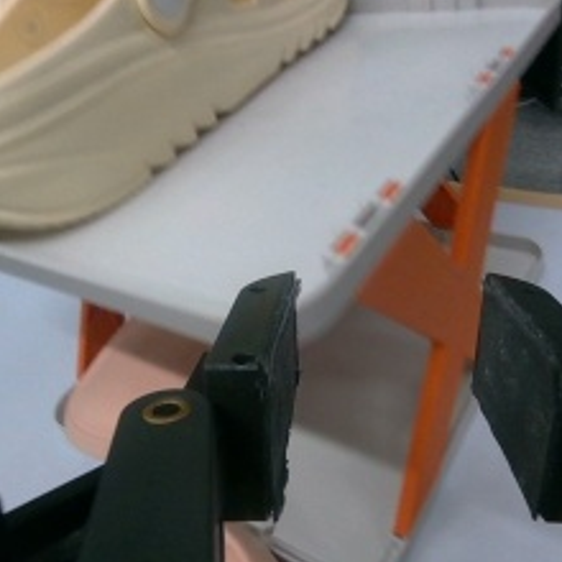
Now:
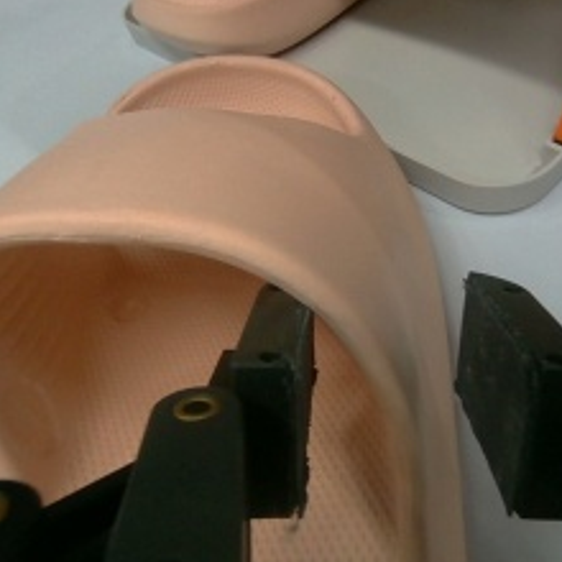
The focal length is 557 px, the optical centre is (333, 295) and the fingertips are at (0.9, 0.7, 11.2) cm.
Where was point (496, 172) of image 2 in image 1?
[359, 559]
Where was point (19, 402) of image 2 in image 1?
out of view
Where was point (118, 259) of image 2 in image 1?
out of view
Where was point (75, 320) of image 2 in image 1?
out of view
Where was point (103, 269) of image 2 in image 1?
out of view
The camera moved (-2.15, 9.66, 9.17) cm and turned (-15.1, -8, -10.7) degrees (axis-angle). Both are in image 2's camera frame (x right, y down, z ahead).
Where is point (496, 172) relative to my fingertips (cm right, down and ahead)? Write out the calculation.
Match in image 1: (359, 559)
Lens distortion: small
Without the rotation = (359, 559) rotated by (15.1, 8, 10.7) degrees = (399, 405)
Parallax in y = 405 − 172 = 233 px
Pixels from centre = 405 − 295 = 110 px
Depth = (focal length × move down − pixels from centre × move ahead) / parallax = (557 × 9.66 − 110 × 9.17) / 233 = (5380.62 − 1008.7) / 233 = 4371.92 / 233 = 18.8 cm
Right of the camera = (x − centre x) × depth / focal length = (496 − 333) × 18.8 / 557 = 5.5 cm
Down from the camera = (y − centre y) × depth / focal length = (172 − 295) × 18.8 / 557 = -4.2 cm
From the fingertips = (right, down, depth) − fingertips = (5.5, -4.2, 18.8) − (0.9, 0.7, 11.2) = (4.6, -4.9, 7.6) cm
Is that point where the fingertips would close? no
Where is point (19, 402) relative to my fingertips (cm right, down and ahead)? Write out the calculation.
Match in image 1: out of view, so can't triangulate
Depth by eye ≈ 12.7 cm
Right of the camera = (x − centre x) × depth / focal length = (19 − 333) × 12.7 / 557 = -7.2 cm
Down from the camera = (y − centre y) × depth / focal length = (402 − 295) × 12.7 / 557 = 2.4 cm
From the fingertips = (right, down, depth) − fingertips = (-7.2, 2.4, 12.7) − (0.9, 0.7, 11.2) = (-8.1, 1.7, 1.5) cm
Is that point where the fingertips would close? no
